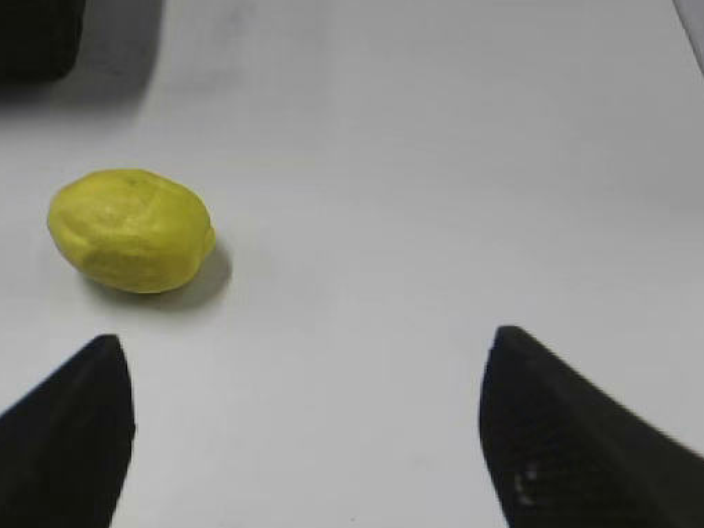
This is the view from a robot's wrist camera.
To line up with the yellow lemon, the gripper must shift left.
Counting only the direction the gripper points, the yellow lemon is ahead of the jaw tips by 22.1 cm.
